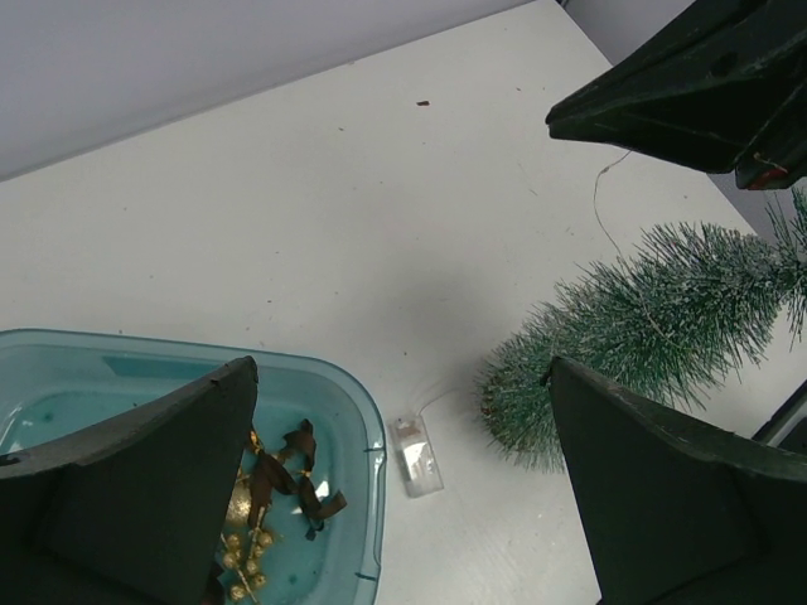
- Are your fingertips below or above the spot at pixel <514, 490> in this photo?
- In the photo, the fingertips are above the spot at pixel <514, 490>.
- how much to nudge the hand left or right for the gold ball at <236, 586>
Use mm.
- It comes to 145 mm to the left.
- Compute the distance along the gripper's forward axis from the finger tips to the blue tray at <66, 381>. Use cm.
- 15.5 cm forward.
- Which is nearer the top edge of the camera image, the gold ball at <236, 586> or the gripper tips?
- The gripper tips are closer to the top edge than the gold ball at <236, 586>.
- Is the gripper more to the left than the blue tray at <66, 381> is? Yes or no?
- No
